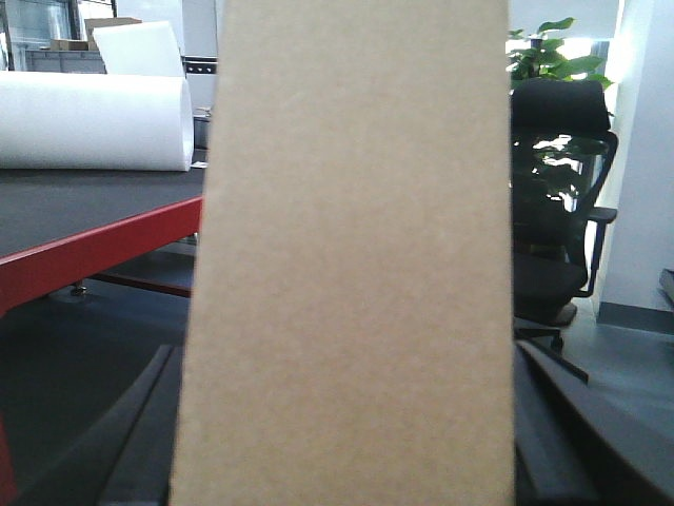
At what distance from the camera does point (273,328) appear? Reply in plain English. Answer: The picture puts point (273,328) at a depth of 7.5 cm.
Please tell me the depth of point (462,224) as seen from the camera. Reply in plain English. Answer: Relative to the camera, point (462,224) sits at a depth of 7.7 cm.
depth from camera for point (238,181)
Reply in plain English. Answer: Along the camera's viewing axis, point (238,181) is 7.7 cm out.
